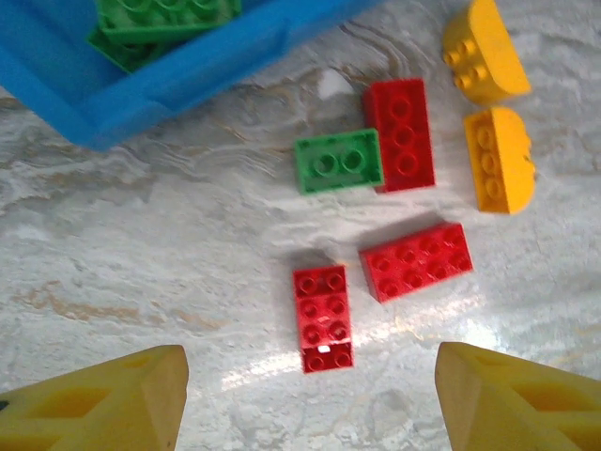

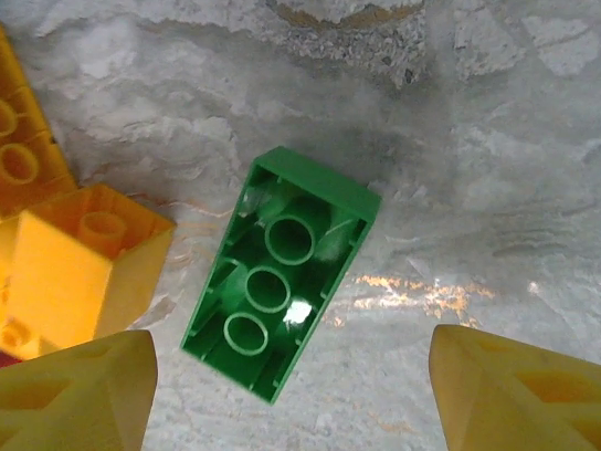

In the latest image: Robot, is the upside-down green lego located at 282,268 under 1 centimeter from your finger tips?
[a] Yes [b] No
b
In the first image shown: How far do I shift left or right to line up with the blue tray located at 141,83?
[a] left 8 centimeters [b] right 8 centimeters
a
